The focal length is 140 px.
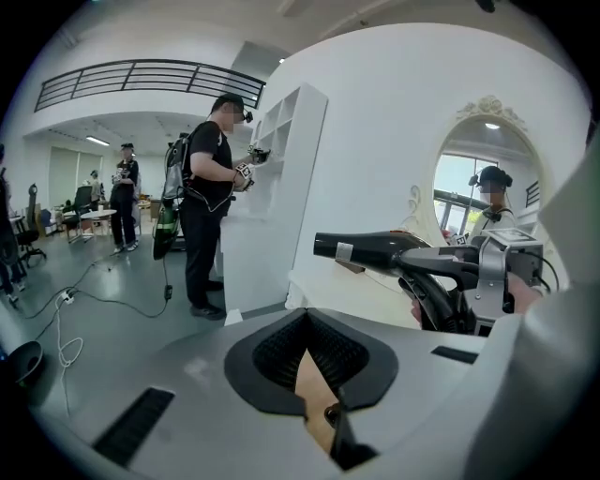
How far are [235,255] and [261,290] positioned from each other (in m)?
0.414

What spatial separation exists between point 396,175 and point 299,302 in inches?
27.27

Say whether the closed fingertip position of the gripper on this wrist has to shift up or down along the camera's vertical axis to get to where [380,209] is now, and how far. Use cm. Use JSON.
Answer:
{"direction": "up", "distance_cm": 20.6}

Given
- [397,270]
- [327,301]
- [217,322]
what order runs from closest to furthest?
[397,270] < [327,301] < [217,322]

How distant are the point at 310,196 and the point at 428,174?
78.1cm

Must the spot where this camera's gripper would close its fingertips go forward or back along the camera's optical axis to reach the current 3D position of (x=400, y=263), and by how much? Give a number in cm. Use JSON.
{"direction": "forward", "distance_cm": 7.5}

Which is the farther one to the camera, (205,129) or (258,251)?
(258,251)

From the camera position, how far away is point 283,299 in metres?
1.358

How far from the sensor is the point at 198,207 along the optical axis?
0.711 meters

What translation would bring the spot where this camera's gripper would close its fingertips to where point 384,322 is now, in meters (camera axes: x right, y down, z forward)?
(0.205, 0.160, 0.198)

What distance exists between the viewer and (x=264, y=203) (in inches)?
58.11

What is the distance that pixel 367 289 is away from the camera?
1.500 feet

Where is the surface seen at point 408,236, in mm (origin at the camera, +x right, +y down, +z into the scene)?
(179, -6, 208)

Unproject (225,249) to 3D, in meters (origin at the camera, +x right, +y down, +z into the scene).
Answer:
(-0.510, 0.064, 0.867)

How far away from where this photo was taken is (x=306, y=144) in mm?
919

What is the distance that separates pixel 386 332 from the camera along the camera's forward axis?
6.5 centimetres

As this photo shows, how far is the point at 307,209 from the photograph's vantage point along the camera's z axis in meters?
1.092

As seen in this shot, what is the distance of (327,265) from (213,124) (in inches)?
38.34

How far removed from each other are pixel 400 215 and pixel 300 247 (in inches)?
31.15

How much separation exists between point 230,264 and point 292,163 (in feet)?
2.728

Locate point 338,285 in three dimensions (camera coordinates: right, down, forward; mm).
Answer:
(122, 153, 457)

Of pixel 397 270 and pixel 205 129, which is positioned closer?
pixel 397 270

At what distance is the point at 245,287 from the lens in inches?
41.43

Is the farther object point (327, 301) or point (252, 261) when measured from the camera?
point (252, 261)

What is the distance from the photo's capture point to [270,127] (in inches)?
46.74

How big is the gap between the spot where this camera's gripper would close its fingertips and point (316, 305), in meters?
0.269

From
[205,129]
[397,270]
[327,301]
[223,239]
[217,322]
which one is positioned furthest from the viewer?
[217,322]
